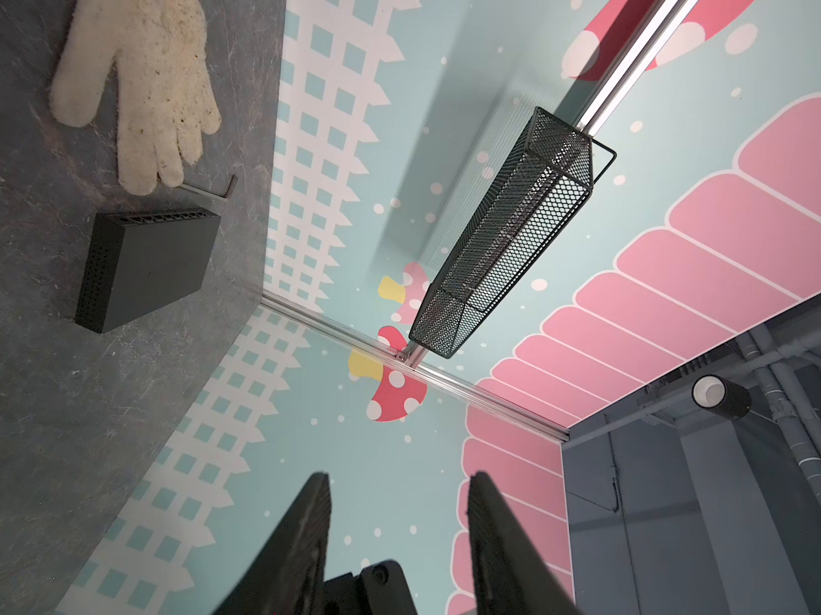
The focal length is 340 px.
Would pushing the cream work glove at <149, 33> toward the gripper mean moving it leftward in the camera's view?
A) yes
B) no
B

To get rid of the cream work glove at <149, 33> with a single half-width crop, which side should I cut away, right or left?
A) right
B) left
B

